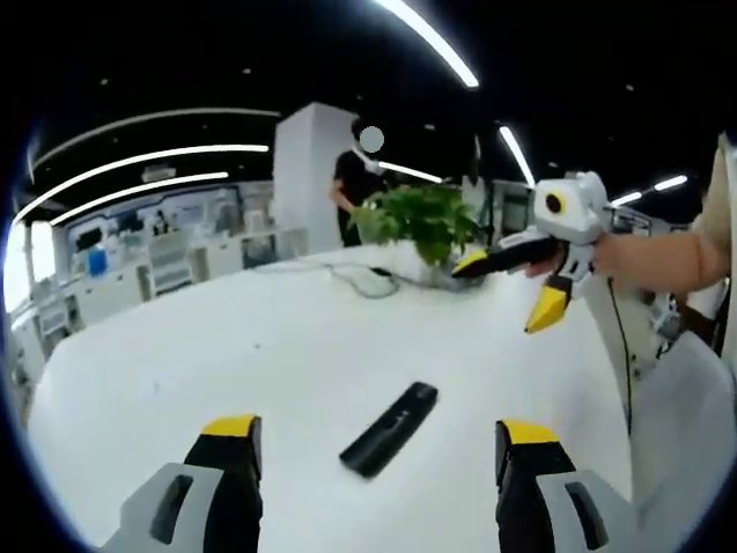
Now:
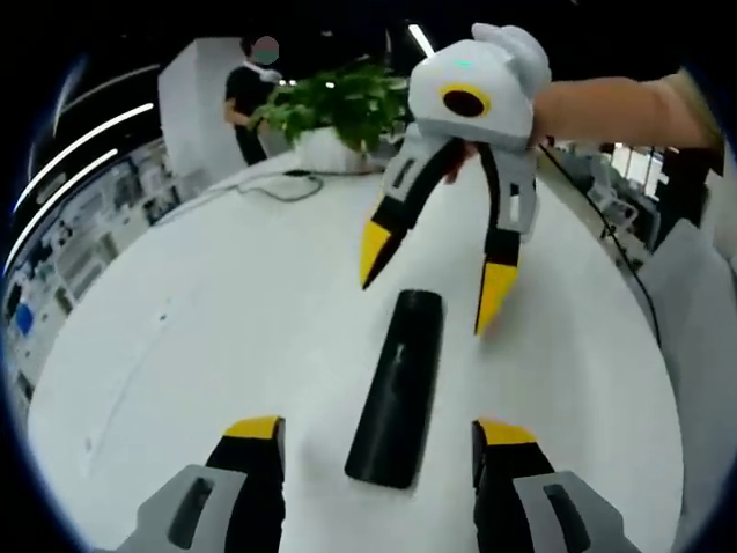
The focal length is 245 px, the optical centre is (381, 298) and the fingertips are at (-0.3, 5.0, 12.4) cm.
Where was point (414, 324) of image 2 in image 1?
[415, 400]
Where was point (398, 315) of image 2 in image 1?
[409, 392]
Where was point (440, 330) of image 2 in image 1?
[430, 409]
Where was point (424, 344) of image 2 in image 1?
[417, 414]
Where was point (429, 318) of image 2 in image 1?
[427, 402]
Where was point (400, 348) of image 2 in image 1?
[404, 413]
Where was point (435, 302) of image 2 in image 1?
[433, 395]
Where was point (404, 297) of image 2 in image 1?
[416, 387]
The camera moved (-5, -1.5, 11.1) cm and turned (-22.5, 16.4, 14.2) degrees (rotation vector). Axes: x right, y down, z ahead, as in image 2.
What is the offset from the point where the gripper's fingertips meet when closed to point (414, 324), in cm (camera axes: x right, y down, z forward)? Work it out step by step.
Match in image 1: (415, 400)
Lens distortion: too large to triangulate
Estimated depth ≈ 18.5 cm
Right of the camera = (x - centre x) × depth / focal length = (414 - 381) × 18.5 / 245 = 2.5 cm
Down from the camera = (y - centre y) × depth / focal length = (324 - 298) × 18.5 / 245 = 2.0 cm
From the fingertips = (right, down, depth) - fingertips = (2.5, 2.0, 18.5) - (-0.3, 5.0, 12.4) = (2.8, -3.0, 6.1) cm
Would the fingertips close on that exact spot? no
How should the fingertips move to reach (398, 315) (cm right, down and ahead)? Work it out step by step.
Match in image 1: (409, 392)
Lens distortion: too large to triangulate
Estimated depth ≈ 19.3 cm
Right of the camera = (x - centre x) × depth / focal length = (398 - 381) × 19.3 / 245 = 1.3 cm
Down from the camera = (y - centre y) × depth / focal length = (315 - 298) × 19.3 / 245 = 1.3 cm
From the fingertips = (right, down, depth) - fingertips = (1.3, 1.3, 19.3) - (-0.3, 5.0, 12.4) = (1.6, -3.7, 6.9) cm
Would the fingertips close on that exact spot? no
